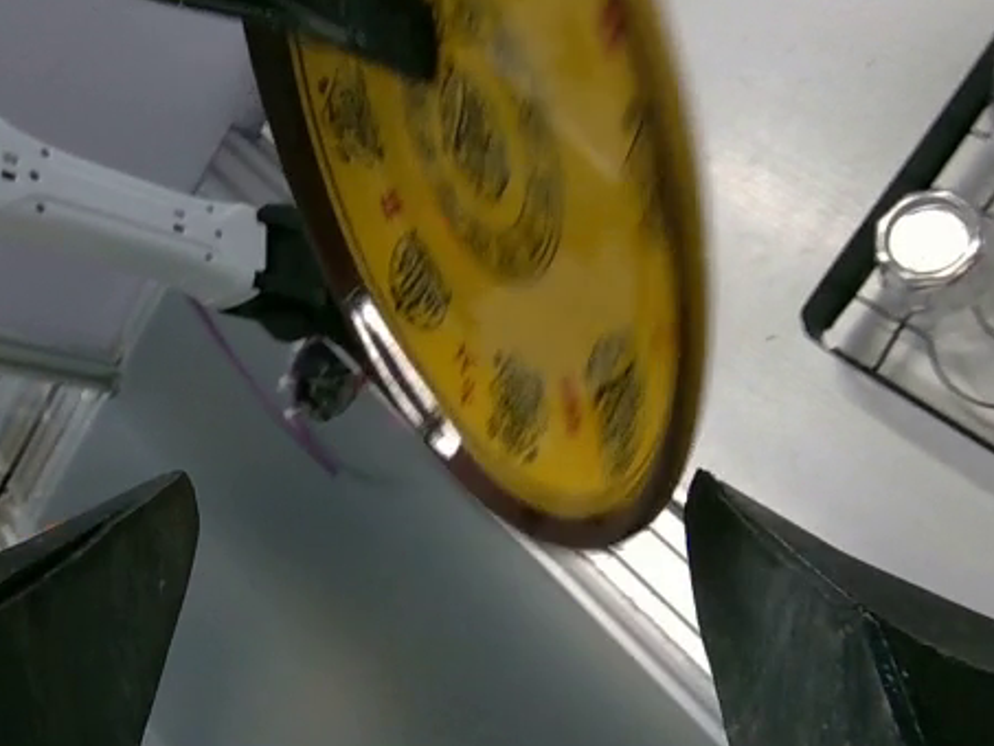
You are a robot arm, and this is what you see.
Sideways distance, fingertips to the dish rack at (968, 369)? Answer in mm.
271 mm to the right
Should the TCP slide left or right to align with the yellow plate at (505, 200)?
right
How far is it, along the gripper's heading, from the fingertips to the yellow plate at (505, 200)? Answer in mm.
48 mm
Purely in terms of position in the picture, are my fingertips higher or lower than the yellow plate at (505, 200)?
lower
